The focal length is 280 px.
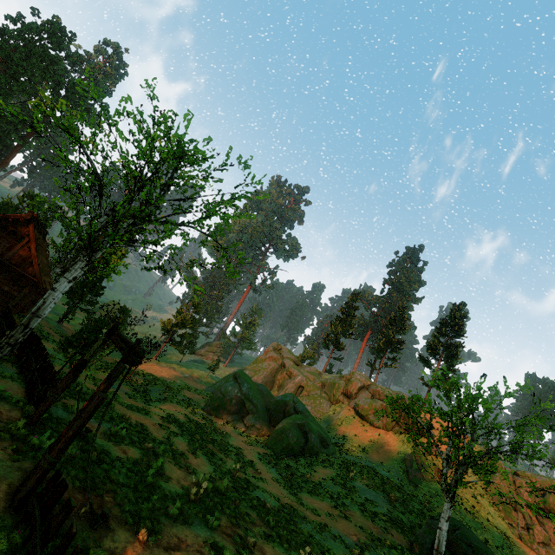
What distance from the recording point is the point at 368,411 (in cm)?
3145

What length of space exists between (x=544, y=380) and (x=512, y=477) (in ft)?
227

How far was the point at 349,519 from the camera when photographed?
51.8 ft

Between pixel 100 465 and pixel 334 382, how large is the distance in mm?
33433

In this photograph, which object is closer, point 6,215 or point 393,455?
point 6,215

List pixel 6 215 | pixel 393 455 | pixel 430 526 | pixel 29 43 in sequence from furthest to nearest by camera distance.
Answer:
pixel 29 43, pixel 393 455, pixel 6 215, pixel 430 526

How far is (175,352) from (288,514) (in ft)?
196

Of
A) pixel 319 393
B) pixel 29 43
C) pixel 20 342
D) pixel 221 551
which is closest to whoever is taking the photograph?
pixel 221 551

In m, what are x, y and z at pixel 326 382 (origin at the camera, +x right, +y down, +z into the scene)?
(6.96, 14.96, 39.41)

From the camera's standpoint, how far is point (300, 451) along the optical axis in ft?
80.3

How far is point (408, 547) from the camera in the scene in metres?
14.9

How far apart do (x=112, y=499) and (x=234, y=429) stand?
66.2ft

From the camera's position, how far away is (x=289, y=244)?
2985 inches

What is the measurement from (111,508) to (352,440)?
2725cm

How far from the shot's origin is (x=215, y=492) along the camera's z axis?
11633 mm

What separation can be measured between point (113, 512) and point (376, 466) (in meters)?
25.3

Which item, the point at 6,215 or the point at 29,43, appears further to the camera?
the point at 29,43

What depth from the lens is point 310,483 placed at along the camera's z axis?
1950 cm

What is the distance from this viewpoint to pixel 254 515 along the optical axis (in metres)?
11.6

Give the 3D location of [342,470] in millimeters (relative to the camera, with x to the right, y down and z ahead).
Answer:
(5261, 15503, 22297)

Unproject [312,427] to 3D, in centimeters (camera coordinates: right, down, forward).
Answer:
(332, 1415, 2625)

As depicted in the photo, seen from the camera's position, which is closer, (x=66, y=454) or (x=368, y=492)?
(x=66, y=454)

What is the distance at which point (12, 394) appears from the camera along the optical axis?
9.80 metres
